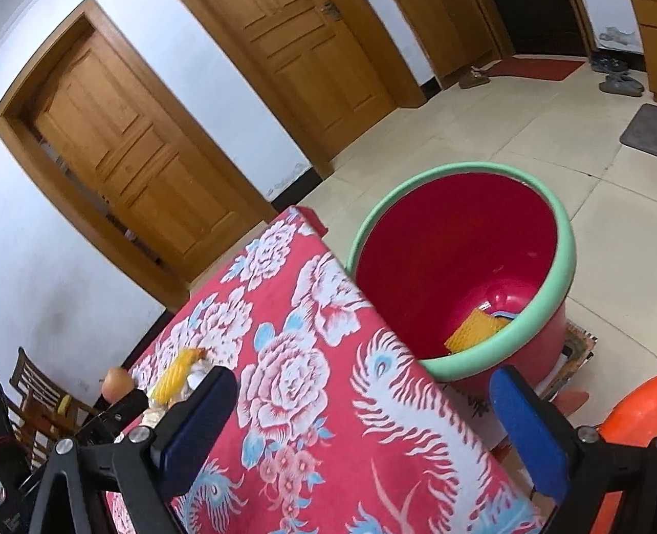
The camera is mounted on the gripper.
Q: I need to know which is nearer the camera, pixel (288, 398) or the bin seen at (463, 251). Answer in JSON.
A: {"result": "pixel (288, 398)"}
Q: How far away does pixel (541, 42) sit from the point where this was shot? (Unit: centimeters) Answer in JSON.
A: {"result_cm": 153.9}
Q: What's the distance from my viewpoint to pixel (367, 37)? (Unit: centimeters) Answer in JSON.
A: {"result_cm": 176.2}
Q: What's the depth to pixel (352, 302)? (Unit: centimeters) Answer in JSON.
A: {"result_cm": 28.4}
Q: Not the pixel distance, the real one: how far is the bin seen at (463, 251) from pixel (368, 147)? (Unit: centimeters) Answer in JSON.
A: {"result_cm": 171.3}
